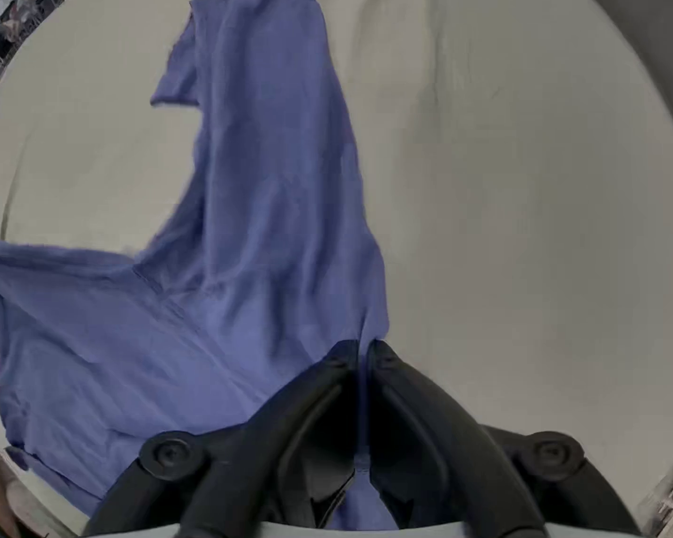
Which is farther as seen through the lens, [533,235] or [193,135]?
[193,135]

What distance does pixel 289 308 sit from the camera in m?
0.177

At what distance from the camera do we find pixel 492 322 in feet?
0.451

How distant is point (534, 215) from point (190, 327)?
26.5 cm

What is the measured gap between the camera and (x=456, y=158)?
0.142 metres

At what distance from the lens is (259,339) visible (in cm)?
17.9

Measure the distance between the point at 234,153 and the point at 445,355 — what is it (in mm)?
181

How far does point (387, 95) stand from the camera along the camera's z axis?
14.1cm

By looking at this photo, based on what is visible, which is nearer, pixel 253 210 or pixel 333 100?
pixel 333 100

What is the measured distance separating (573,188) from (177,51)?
1.120 feet

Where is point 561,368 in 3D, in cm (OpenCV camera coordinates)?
(15.0, 7.5, 13.3)

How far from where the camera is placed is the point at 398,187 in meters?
0.139

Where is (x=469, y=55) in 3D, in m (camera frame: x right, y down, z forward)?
(0.102, -0.164, 0.145)

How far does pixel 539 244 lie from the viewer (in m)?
0.138

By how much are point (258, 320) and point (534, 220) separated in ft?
0.638

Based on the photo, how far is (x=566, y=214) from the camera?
0.137 m

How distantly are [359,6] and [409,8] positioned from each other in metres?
0.045

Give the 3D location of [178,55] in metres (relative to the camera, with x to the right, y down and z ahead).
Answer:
(-0.141, -0.172, 0.152)

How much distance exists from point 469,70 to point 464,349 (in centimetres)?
19.4

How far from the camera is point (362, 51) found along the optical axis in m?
0.143
